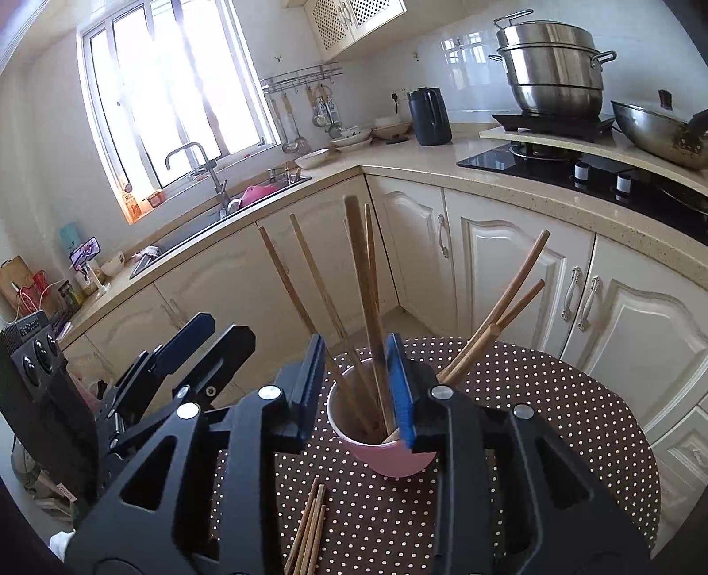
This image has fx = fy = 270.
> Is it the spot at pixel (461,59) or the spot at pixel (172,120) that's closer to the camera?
The spot at pixel (461,59).
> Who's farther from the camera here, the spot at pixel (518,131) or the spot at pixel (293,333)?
The spot at pixel (293,333).
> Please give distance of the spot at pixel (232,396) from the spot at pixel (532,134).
144.5cm.
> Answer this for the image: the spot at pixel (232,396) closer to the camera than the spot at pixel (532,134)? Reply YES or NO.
NO.
